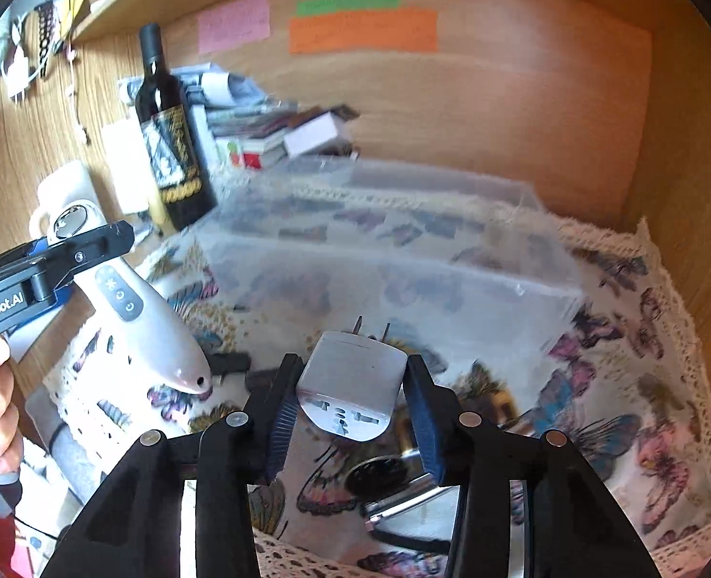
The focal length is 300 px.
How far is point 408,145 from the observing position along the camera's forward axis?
1.236 ft

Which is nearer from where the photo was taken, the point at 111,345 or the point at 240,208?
the point at 111,345

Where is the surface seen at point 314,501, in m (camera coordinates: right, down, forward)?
(-0.021, 0.109, 0.123)

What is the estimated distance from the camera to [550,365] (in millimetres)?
178

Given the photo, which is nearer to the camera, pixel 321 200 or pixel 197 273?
pixel 197 273

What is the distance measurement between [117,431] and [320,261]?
8.73 inches

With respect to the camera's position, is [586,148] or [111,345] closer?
[111,345]

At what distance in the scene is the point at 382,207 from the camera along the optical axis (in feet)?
1.125

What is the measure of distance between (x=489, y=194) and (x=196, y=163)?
13.42 inches

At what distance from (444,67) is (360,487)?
0.428 m

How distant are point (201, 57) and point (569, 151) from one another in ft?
1.950

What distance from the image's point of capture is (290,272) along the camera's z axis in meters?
0.258

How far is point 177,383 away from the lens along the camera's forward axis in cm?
12.5

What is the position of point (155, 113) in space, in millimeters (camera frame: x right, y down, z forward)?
(-226, -201, 237)

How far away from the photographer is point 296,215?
0.336 meters

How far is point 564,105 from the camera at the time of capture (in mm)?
257

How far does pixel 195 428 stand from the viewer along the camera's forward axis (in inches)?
5.97

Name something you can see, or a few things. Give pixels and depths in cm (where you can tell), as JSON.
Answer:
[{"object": "butterfly-print cloth", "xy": [647, 406]}, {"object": "dark button strip", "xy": [120, 294], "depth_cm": 12.2}, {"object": "clear plastic bin", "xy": [407, 242]}, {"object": "grey plug adapter", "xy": [354, 377], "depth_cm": 10.2}]
